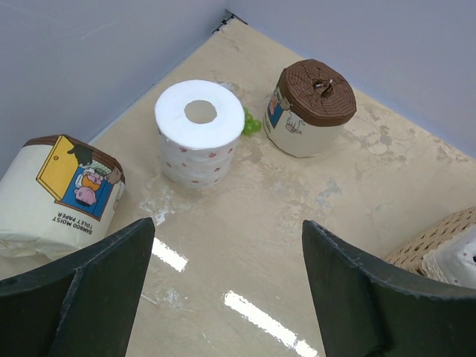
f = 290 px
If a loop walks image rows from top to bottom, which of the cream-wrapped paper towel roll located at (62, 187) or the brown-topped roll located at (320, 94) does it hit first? The brown-topped roll.
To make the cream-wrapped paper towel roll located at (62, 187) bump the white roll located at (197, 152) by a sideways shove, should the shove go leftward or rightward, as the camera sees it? Rightward.
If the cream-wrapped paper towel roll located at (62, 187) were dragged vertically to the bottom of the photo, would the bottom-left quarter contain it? Yes.
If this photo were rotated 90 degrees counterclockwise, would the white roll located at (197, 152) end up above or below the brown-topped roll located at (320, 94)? Below.
